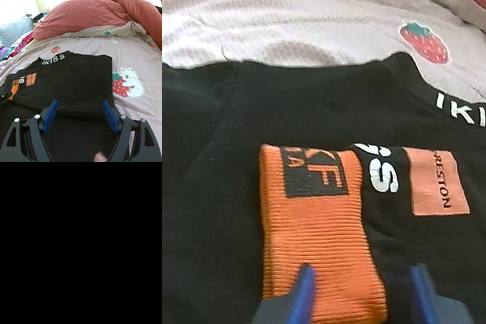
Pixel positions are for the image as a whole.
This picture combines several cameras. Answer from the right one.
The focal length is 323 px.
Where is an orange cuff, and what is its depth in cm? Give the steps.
Pixel: (319, 240)
Endpoints: (263, 239), (366, 236)
Apparent size = √((366 − 263)² + (239 − 236)²) = 103 px
Actual size ≈ 4.6 cm
Distance = focal length × actual size / apparent size = 323 × 4.6 / 103 = 14.4 cm
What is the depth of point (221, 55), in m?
0.20
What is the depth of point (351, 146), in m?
0.17
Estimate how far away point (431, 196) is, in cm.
18.8
